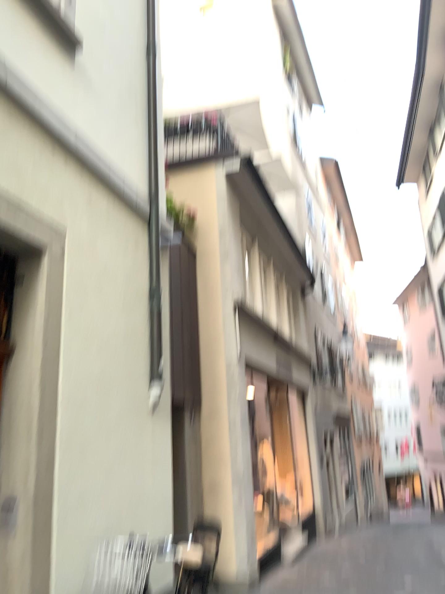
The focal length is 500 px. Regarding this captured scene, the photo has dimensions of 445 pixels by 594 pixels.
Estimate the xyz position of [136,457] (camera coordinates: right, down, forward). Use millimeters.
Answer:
(-685, 1277, 3922)

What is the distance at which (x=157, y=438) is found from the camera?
171 inches

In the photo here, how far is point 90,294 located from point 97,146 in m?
1.28

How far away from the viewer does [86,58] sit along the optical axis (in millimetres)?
4027

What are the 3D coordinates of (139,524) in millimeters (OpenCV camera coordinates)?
(-645, 1751, 3799)

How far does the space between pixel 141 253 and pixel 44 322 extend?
66.8 inches

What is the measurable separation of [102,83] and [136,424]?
288 cm

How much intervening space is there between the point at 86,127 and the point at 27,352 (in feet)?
6.11

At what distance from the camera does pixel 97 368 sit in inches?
139

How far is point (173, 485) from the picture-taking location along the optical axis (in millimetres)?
4422

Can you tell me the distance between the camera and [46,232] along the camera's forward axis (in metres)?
3.14

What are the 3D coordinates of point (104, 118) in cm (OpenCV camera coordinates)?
(-101, -150, 422)

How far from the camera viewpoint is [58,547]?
282cm

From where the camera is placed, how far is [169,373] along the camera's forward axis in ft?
15.3

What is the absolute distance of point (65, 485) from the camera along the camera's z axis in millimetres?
2986

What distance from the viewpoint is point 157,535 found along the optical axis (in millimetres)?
4066

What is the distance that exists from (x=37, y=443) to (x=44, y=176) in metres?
1.66
